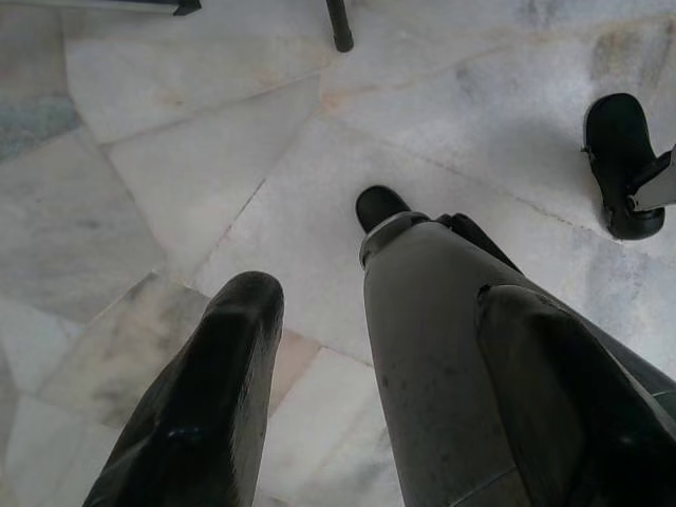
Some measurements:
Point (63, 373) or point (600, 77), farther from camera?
Point (63, 373).
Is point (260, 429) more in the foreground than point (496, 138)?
Yes.
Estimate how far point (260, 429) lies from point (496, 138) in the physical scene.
About 600 mm.
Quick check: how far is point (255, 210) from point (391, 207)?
About 204 mm.
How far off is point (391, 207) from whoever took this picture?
About 591 mm.
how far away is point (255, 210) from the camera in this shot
About 637 mm.
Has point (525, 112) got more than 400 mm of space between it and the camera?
Yes.
